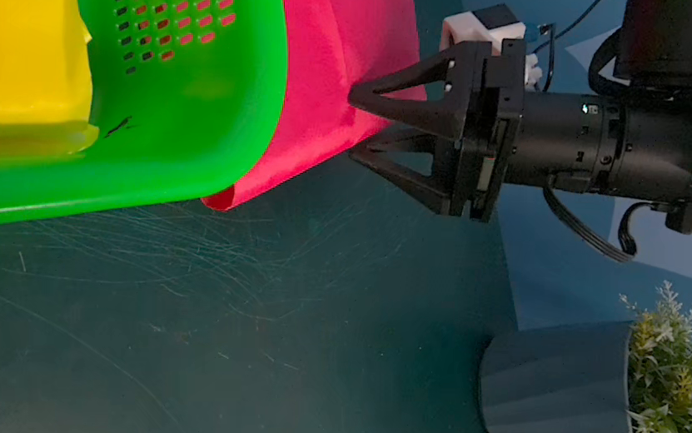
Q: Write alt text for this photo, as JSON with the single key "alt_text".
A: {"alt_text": "A black robot gripper beside a red sheet and a green plastic basket with a yellow item in it, with a potted plant in the corner."}
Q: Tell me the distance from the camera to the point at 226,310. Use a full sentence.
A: The range from the camera to the point at 226,310 is 32.1 cm.
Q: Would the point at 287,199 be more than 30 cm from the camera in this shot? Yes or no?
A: Yes.
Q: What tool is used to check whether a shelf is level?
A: A spirit level
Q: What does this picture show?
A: A black robotic gripper reaches toward a red sheet next to a green basket holding something yellow, on a scratched dark green surface with a potted plant nearby.
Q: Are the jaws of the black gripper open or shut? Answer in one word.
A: Open
